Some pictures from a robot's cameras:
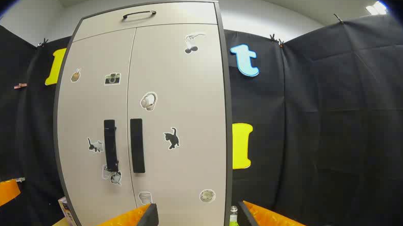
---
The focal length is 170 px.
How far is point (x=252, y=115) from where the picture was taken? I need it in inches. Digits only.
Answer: 40.7
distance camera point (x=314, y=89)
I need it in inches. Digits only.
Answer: 35.0
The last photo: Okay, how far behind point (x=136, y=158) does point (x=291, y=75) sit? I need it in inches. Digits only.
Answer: 28.6
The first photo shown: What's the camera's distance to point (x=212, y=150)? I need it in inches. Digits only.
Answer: 15.6
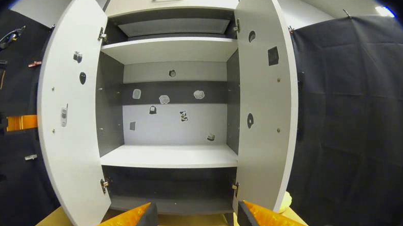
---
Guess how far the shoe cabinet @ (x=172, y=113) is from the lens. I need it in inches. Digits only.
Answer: 30.0
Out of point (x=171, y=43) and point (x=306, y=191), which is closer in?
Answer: point (x=171, y=43)
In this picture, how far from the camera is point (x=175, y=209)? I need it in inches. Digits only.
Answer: 19.5
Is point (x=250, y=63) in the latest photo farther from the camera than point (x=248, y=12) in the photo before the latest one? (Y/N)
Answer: N
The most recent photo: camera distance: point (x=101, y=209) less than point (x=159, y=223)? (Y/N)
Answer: Y
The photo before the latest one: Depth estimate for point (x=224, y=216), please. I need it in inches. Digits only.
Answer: 15.2
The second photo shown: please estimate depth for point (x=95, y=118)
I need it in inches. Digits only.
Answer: 18.1
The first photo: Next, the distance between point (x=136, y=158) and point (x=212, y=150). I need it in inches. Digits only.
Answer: 7.4
